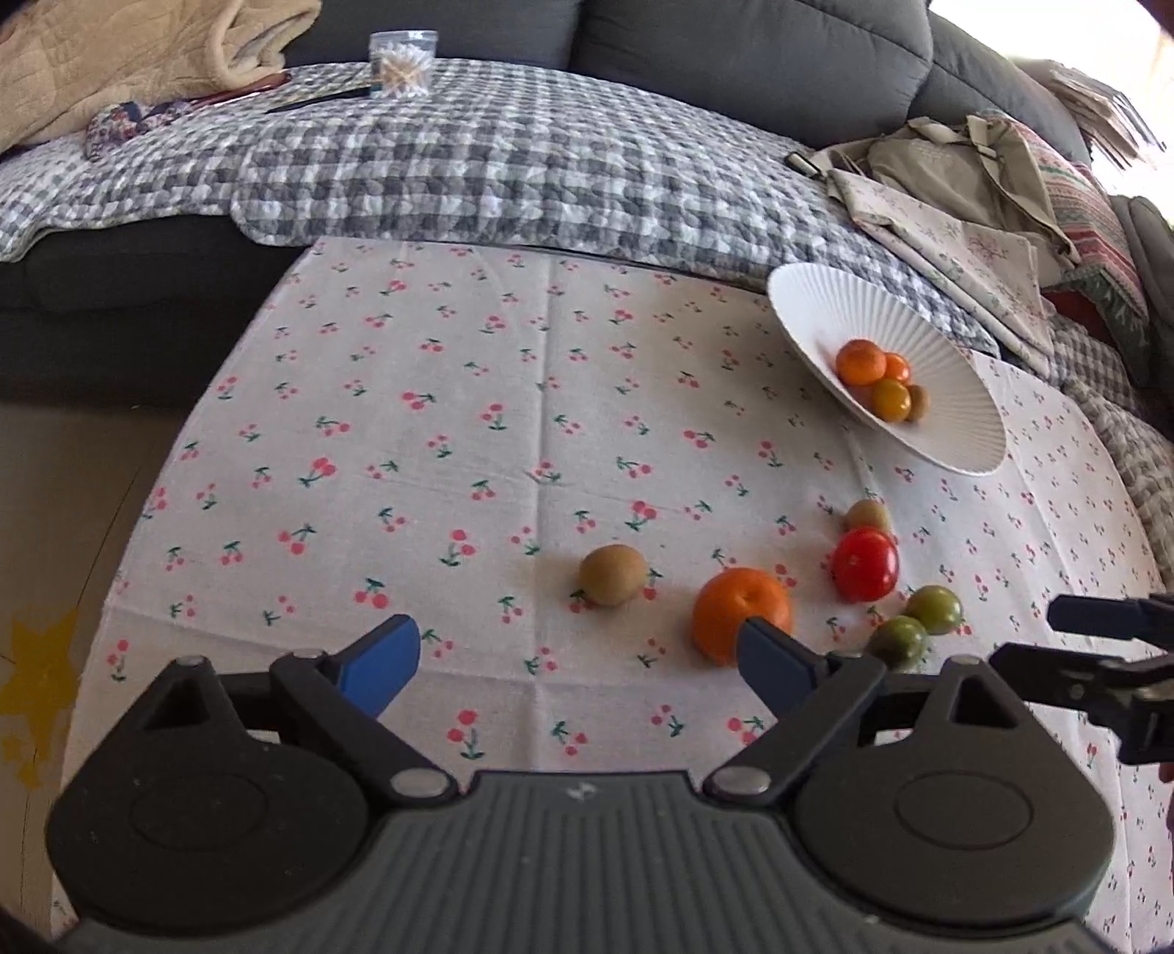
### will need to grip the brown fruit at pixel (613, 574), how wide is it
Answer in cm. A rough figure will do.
3 centimetres

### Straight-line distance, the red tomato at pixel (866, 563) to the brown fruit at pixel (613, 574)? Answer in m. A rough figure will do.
0.13 metres

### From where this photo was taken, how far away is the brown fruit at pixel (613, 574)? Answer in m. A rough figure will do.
0.22 metres

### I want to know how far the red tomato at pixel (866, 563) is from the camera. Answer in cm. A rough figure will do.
24 centimetres

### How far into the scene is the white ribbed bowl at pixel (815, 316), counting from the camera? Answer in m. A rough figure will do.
0.37 metres

